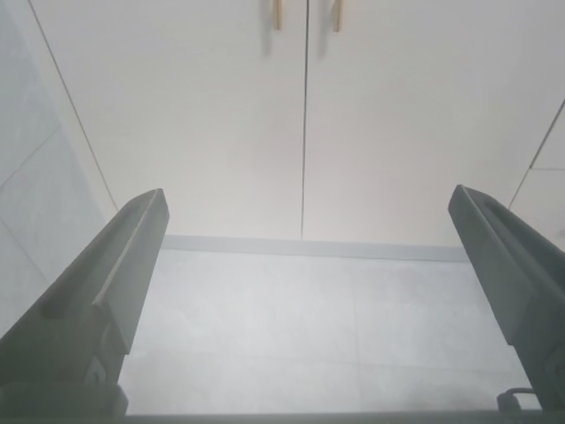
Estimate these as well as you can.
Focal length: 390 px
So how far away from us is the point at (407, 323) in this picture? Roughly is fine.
85 centimeters.
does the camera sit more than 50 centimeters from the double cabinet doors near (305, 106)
Yes.
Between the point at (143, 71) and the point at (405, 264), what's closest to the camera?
The point at (143, 71).
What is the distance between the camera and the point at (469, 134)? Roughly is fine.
67 centimeters.
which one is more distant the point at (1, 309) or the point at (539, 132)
The point at (539, 132).
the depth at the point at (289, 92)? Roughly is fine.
64 centimeters.
